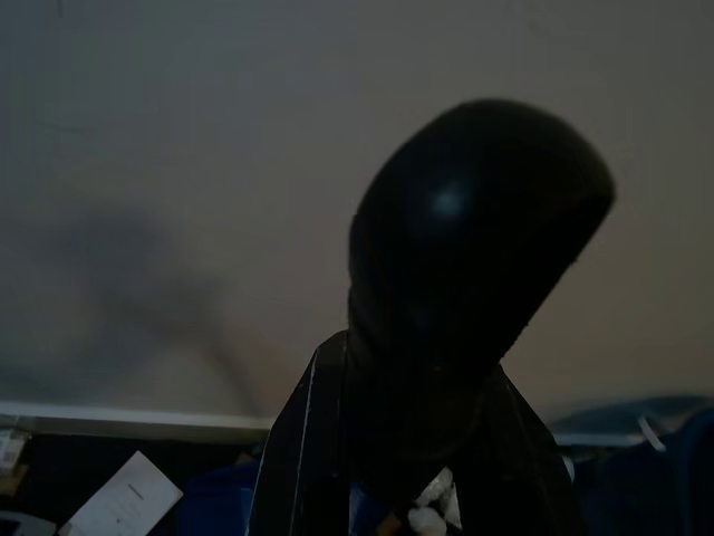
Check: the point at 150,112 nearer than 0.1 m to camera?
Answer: No
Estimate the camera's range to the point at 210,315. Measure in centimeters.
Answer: Estimated at 39.7 cm.
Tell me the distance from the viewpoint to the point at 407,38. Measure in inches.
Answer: The camera is 7.9 in from the point at 407,38.
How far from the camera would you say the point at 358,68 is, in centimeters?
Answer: Its depth is about 21.3 cm.
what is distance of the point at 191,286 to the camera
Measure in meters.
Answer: Looks like 0.364 m.
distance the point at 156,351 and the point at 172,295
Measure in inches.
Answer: Roughly 4.5 in in a straight line.
